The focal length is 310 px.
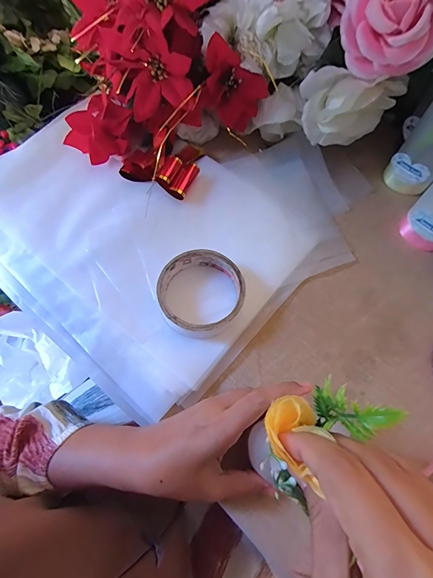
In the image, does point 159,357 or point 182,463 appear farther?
point 159,357

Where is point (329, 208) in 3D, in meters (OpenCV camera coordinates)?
(0.134, -0.097, 0.381)

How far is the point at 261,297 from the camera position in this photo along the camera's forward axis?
1.075 ft

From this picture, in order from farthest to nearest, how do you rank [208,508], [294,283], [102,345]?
[208,508] > [294,283] > [102,345]

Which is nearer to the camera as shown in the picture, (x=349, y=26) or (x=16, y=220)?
(x=349, y=26)

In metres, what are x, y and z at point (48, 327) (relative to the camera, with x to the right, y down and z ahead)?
(-0.171, 0.039, 0.305)

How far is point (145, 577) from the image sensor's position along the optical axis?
0.274 meters

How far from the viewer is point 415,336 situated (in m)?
0.325

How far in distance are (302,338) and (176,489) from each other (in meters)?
0.180

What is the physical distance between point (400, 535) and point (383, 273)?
29.5 cm

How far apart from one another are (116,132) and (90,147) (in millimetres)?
42

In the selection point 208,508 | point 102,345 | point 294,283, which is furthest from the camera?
point 208,508

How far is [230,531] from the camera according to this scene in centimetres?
36.2

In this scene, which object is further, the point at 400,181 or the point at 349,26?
the point at 400,181

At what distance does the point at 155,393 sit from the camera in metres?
0.283

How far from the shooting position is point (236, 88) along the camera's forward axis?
0.366 metres

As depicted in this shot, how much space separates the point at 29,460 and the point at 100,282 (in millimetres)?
173

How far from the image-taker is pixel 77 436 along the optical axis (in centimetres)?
26.7

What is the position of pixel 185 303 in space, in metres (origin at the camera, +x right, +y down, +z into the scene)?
(-0.032, 0.015, 0.318)

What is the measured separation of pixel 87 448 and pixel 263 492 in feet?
0.496

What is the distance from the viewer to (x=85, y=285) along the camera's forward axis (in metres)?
0.318

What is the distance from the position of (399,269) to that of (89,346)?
1.117ft

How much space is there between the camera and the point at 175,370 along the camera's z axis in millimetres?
291
